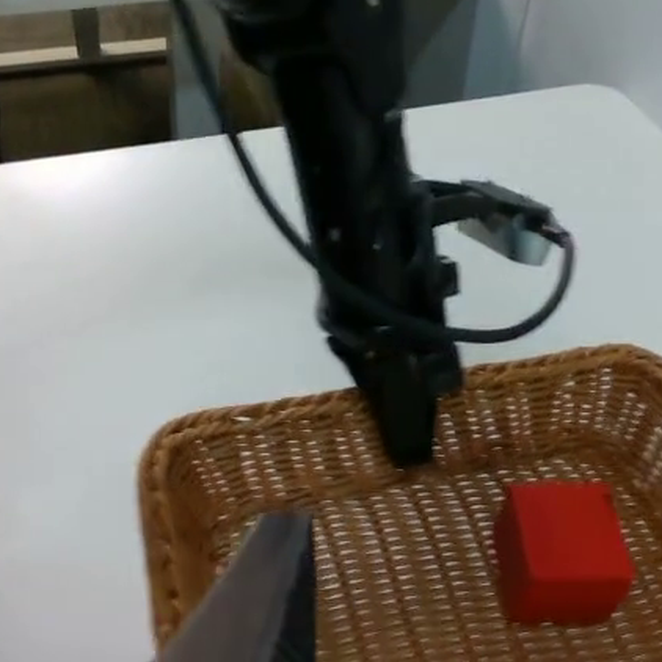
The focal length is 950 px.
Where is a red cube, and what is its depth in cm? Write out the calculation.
Position in the image: (567, 570)
Endpoints: (563, 482), (563, 623)
Apparent span = 623 - 482 = 141 px
Physical span: about 7.5 cm
Depth = focal length * physical span / apparent span = 950 * 7.5 / 141 = 50.5 cm
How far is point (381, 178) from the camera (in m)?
0.422
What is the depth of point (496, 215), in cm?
49.2
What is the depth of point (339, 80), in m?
0.393
